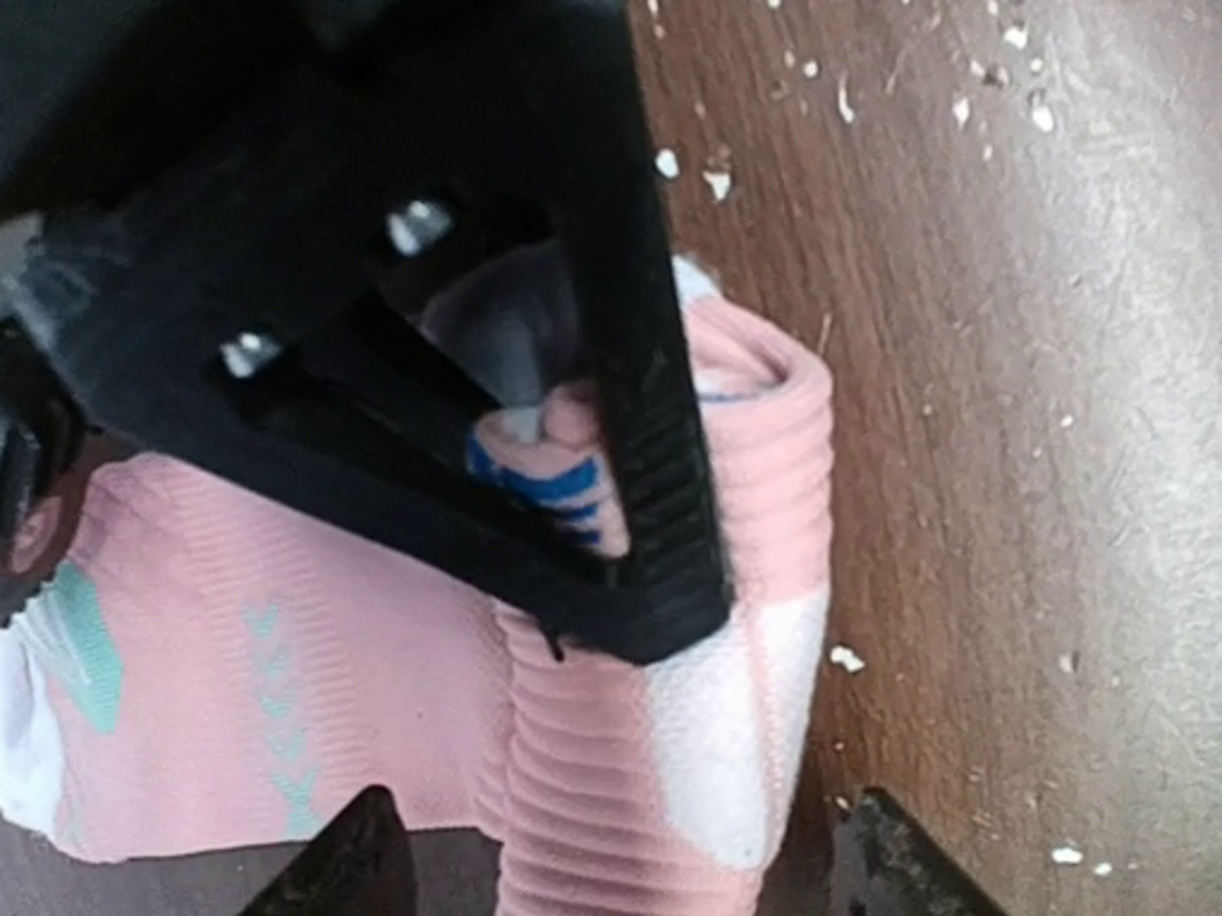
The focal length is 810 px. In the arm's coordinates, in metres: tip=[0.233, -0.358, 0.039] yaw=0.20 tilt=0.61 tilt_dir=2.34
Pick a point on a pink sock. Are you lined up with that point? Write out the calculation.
Pink sock: pixel (228, 666)
Spot straight below the gripper: (641, 813)
Error right in the picture ~ -0.095 m
Error up in the picture ~ 0.007 m
Picture right, in the arm's axes = (cos(yaw), sin(yaw)) = (cos(0.20), sin(0.20)) = (0.980, 0.199)
Picture up, in the arm's axes = (-sin(yaw), cos(yaw)) = (-0.199, 0.980)
Move = error right * picture right + error up * picture up = -0.095 * (0.980, 0.199) + 0.007 * (-0.199, 0.980) = (-0.094, -0.012) m
Goal = tip + move = (0.233, -0.358) + (-0.094, -0.012) = (0.139, -0.370) m
Length of the move = sqrt((-0.094)**2 + (-0.012)**2) = 0.095 m
Lined up (within 0.02 m)? 0.095 >= 0.02, so no
